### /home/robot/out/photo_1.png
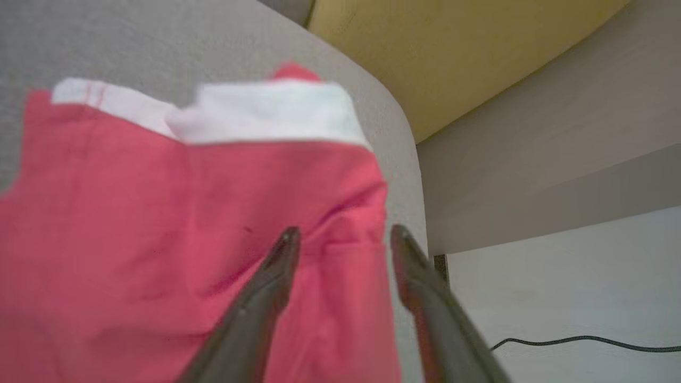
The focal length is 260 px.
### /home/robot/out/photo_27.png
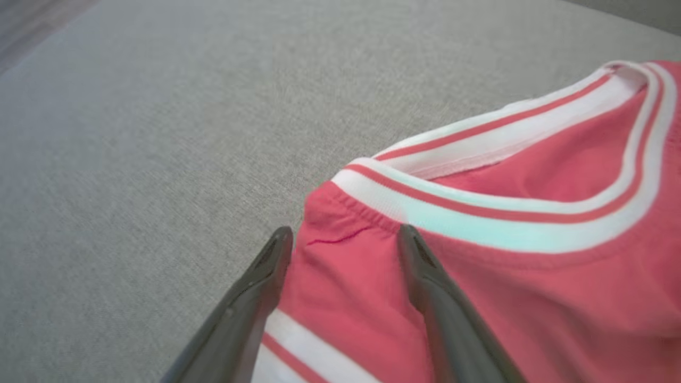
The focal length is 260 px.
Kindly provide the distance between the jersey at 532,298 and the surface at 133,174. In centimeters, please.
~20.3cm.
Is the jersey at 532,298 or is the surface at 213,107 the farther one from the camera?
The surface at 213,107.
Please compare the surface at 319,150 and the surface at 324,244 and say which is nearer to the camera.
The surface at 324,244.
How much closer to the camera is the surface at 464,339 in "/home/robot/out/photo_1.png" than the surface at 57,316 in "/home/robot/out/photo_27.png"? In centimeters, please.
6.4cm.
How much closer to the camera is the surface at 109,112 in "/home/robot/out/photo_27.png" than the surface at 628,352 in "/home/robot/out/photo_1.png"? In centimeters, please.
22.7cm.
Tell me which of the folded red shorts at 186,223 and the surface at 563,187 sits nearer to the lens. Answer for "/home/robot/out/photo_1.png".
The folded red shorts at 186,223.
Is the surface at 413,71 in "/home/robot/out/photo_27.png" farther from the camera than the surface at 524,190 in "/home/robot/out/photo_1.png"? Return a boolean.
False
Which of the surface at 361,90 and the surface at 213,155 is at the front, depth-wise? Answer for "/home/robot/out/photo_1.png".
The surface at 213,155.
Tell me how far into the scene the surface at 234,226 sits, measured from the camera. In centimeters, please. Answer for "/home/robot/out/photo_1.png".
~16.0cm.
